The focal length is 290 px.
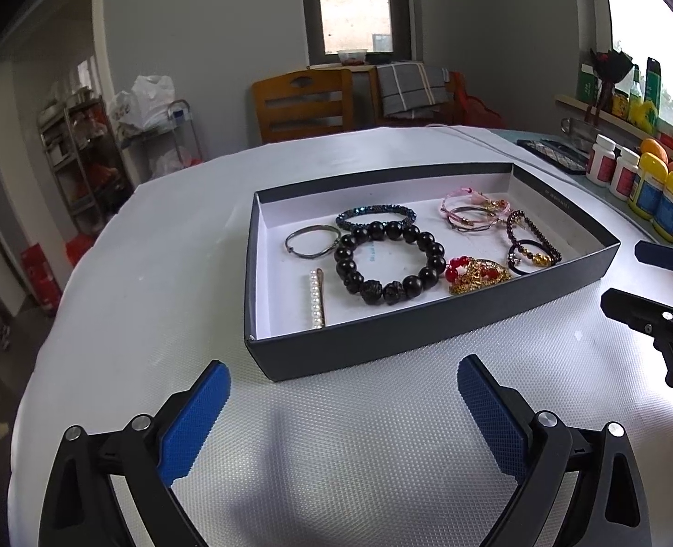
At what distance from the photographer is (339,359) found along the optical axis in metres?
0.15

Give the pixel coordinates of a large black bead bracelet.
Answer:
(388, 263)

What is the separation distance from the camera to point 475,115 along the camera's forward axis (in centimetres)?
96.5

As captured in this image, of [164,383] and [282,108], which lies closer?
[164,383]

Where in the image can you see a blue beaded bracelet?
(374, 214)

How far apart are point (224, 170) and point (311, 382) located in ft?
1.38

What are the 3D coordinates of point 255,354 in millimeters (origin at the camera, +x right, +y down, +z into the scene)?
(-39, 38, 129)

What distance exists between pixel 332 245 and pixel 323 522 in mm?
197

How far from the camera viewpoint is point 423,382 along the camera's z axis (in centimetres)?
14.3

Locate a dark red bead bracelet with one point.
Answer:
(529, 244)

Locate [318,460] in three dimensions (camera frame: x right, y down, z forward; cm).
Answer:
(-0.9, 9.1, 11.7)

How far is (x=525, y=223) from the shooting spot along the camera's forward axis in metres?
0.24

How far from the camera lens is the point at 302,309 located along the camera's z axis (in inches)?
7.48

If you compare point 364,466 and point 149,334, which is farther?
point 149,334

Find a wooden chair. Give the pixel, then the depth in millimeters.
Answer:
[303, 103], 1039 millimeters

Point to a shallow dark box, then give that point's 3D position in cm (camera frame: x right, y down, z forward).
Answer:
(391, 342), at (2.9, 3.6, 14.6)

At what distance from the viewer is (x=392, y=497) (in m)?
0.10

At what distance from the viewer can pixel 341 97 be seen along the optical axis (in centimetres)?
104.1

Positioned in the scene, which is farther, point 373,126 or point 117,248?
point 373,126

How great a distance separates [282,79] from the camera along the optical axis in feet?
3.20

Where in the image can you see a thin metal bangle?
(310, 241)

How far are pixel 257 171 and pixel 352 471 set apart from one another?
41.4cm

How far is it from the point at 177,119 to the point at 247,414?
3.787ft
